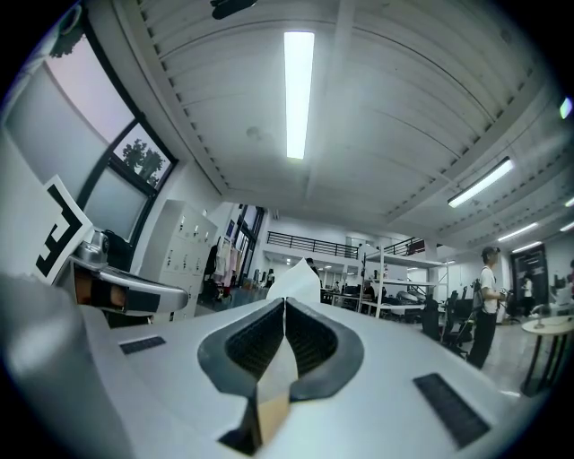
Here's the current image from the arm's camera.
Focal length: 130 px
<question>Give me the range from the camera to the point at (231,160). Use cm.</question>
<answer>201.3 cm</answer>
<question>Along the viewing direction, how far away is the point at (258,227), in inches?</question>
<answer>237.6 in</answer>
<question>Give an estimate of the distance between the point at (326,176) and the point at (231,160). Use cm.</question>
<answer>158.2 cm</answer>
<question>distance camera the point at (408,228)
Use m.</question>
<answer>2.589 m</answer>
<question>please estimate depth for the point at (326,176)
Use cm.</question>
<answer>199.8 cm</answer>
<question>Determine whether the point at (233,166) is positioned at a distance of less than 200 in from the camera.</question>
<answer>yes</answer>
